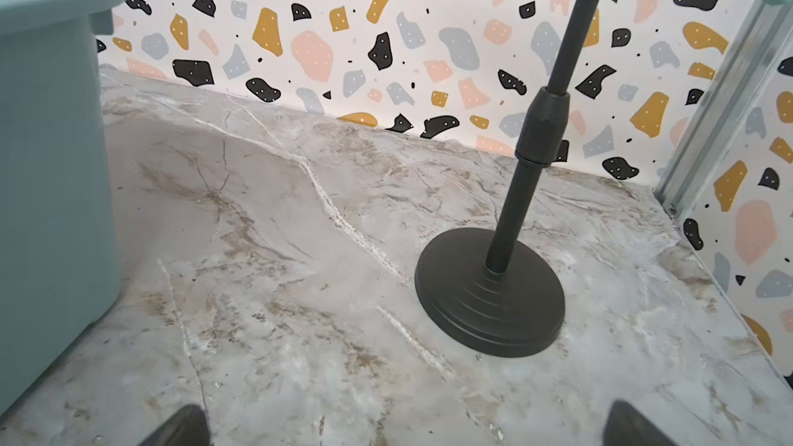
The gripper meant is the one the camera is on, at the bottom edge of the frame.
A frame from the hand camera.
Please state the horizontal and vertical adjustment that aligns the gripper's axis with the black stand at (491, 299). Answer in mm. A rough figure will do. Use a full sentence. Aligning the claw with the black stand at (491, 299) in the gripper's own frame takes 57 mm right and 100 mm down.
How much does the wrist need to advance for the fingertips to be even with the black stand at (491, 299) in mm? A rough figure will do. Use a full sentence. Projected onto the approach axis, the distance from the fingertips to the black stand at (491, 299) comes to 159 mm.
